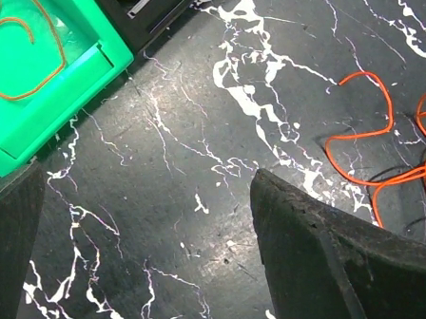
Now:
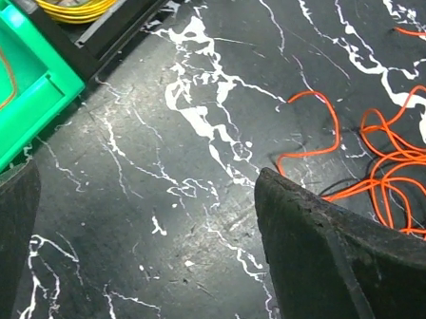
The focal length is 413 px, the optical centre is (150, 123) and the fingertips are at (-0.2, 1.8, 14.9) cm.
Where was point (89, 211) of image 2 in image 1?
[132, 185]
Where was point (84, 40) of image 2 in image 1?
[135, 11]
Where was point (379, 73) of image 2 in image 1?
out of view
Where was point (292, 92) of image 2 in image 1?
[344, 74]
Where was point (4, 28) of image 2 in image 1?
[55, 0]
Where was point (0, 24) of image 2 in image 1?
out of view
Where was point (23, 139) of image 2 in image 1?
[69, 110]
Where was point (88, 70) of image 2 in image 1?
[137, 43]
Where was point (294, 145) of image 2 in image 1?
[344, 128]
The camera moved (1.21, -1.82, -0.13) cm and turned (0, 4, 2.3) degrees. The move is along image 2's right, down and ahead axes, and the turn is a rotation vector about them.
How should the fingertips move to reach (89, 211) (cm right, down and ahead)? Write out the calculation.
In image 1: (132, 185)
Lens distortion: small
Without the rotation = (132, 185) rotated by (0, -4, -2.3) degrees = (106, 187)
Parallax in y = 187 - 211 = -24 px
Pixels from centre = 187 - 123 = 64 px
Depth = (focal length * move down - pixels from centre * move ahead) / parallax = (413 * (-1.82) - 64 * (-0.13)) / (-24) = (-751.66 - (-8.32)) / (-24) = -743.34 / (-24) = 31.0 cm
Right of the camera = (x - centre x) * depth / focal length = (89 - 150) * 31.0 / 413 = -4.6 cm
Down from the camera = (y - centre y) * depth / focal length = (211 - 123) * 31.0 / 413 = 6.6 cm
From the fingertips = (right, down, depth) - fingertips = (-4.6, 6.6, 31.0) - (-0.2, 1.8, 14.9) = (-4.4, 4.8, 16.1) cm
Between the fingers? no
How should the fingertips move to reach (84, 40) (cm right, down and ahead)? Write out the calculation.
In image 1: (135, 11)
Lens distortion: small
Without the rotation = (135, 11) rotated by (0, -4, -2.3) degrees = (101, 12)
Parallax in y = 12 - 40 = -28 px
Pixels from centre = 12 - 123 = -111 px
Depth = (focal length * move down - pixels from centre * move ahead) / parallax = (413 * (-1.82) - (-111) * (-0.13)) / (-28) = (-751.66 - 14.43) / (-28) = -766.09 / (-28) = 27.4 cm
Right of the camera = (x - centre x) * depth / focal length = (84 - 150) * 27.4 / 413 = -4.4 cm
Down from the camera = (y - centre y) * depth / focal length = (40 - 123) * 27.4 / 413 = -5.5 cm
From the fingertips = (right, down, depth) - fingertips = (-4.4, -5.5, 27.4) - (-0.2, 1.8, 14.9) = (-4.2, -7.3, 12.5) cm
Between the fingers? no
